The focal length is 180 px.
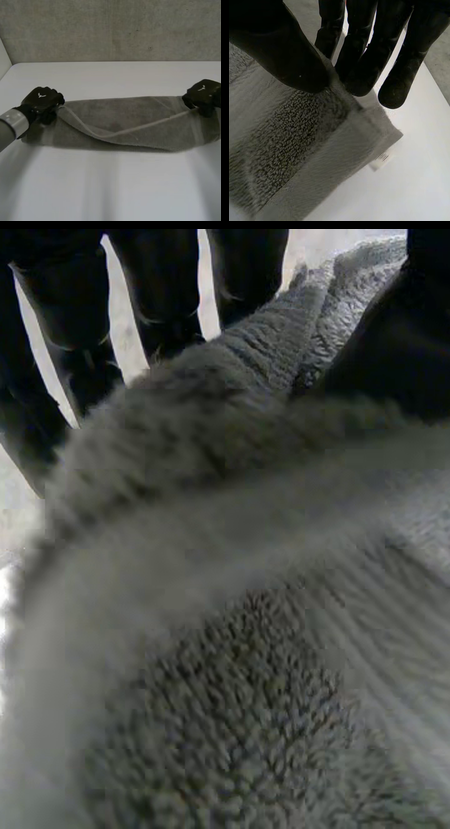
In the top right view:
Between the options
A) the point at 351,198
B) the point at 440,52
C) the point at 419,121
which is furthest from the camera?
the point at 440,52

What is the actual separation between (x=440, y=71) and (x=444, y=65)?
0.019 metres

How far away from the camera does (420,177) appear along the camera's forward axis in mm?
328

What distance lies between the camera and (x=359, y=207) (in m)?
0.233

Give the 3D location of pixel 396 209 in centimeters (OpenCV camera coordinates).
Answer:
(8.4, 14.4, 26.6)

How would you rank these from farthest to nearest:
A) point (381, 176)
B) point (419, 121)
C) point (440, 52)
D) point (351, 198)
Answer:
point (440, 52), point (419, 121), point (381, 176), point (351, 198)

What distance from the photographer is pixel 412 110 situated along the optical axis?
423mm

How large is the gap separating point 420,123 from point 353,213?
0.274 metres

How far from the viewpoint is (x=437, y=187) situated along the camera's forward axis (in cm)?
34.3

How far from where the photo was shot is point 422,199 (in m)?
0.305

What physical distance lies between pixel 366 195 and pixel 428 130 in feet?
0.836

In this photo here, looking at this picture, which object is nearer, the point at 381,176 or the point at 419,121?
the point at 381,176

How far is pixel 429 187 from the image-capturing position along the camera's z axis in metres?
0.329

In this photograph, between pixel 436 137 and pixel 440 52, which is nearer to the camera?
pixel 436 137

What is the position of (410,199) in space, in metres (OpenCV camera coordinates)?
(0.113, 0.141, 0.291)

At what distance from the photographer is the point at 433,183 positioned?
34.1 centimetres

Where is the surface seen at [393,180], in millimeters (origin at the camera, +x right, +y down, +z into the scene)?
(87, 111, 290)

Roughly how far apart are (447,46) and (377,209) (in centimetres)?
48.9

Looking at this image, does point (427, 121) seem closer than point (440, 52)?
Yes

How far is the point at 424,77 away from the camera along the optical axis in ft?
1.724

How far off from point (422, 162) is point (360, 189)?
17.1 centimetres

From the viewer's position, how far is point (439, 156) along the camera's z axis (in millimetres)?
396

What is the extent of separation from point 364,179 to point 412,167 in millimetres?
122
